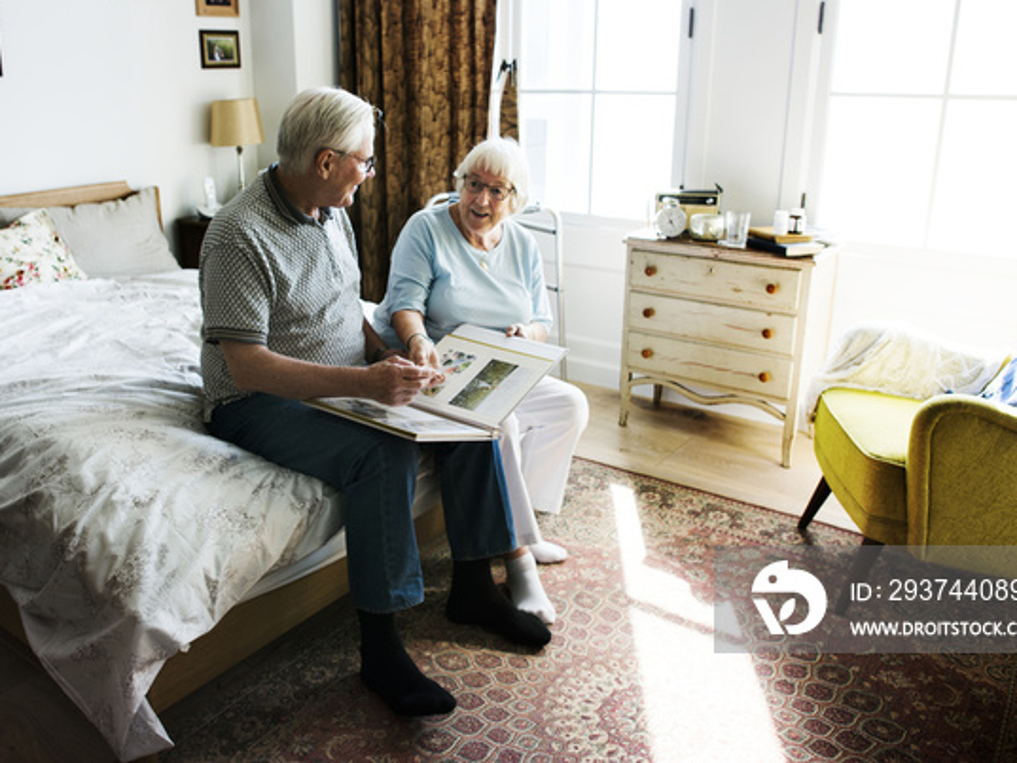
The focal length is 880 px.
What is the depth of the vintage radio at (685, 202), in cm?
305.7
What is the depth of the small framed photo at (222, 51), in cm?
396.1
